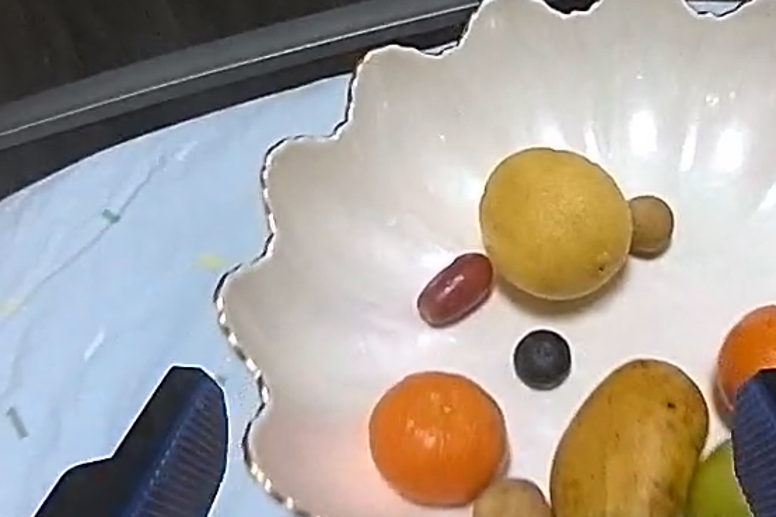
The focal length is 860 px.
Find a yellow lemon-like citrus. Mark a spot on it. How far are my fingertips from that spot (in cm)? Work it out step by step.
Where the fingertips would meet: at (477, 381), depth ≈ 13.1 cm
Yellow lemon-like citrus: at (553, 224), depth ≈ 30.2 cm
Ahead = object depth - fingertip depth = 30.2 - 13.1 = 17.1 cm
Right of the fingertips ≈ 2.7 cm
Down from the fingertips ≈ -1.1 cm
Distance = √(ahead² + right² + down²) = √(17.1² + 2.7² + (-1.1)²) = 17.3 cm
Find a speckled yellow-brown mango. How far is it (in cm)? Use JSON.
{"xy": [626, 467], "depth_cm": 24.4}
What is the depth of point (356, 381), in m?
0.30
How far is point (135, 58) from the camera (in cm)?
54.8
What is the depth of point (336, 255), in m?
0.32
